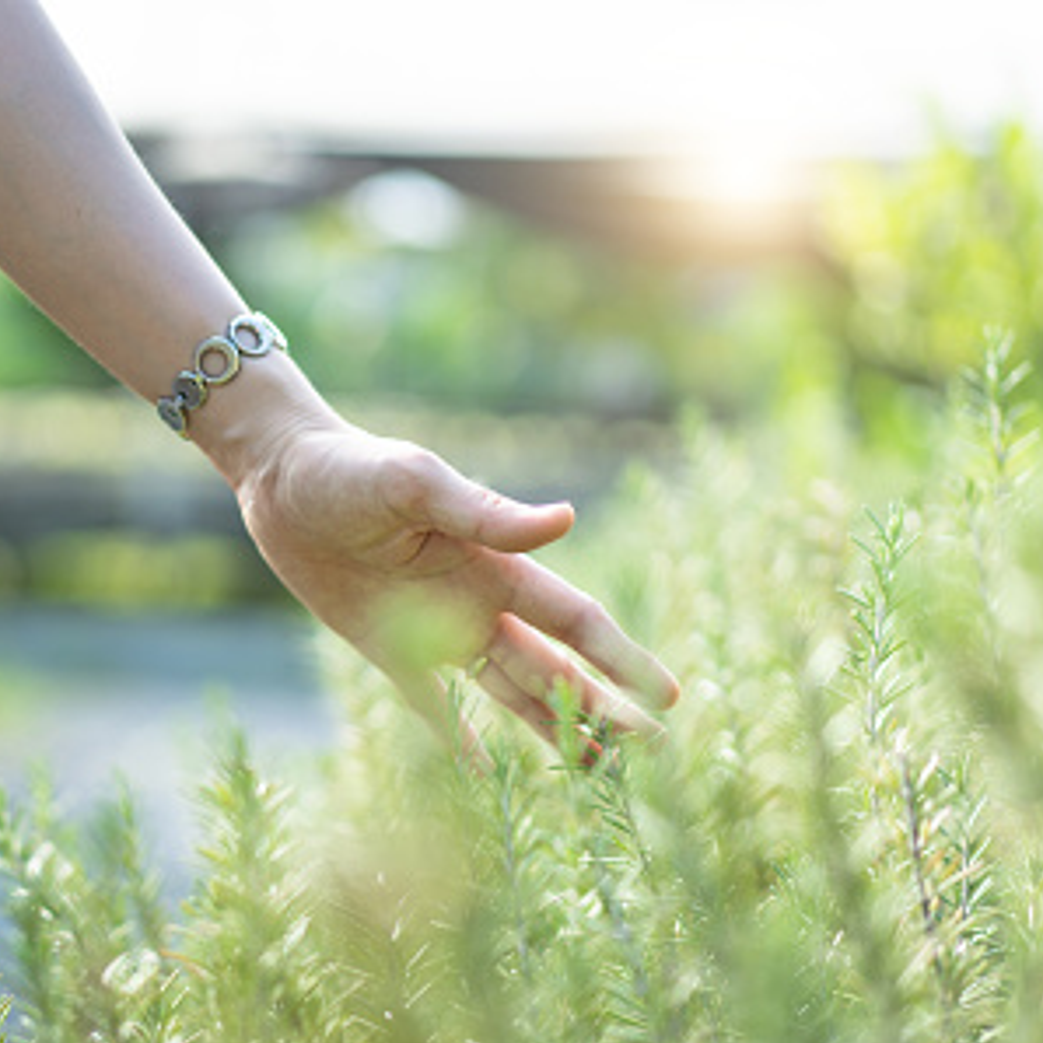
The z-distance from the camera to the silver bracelet is 93 cm.
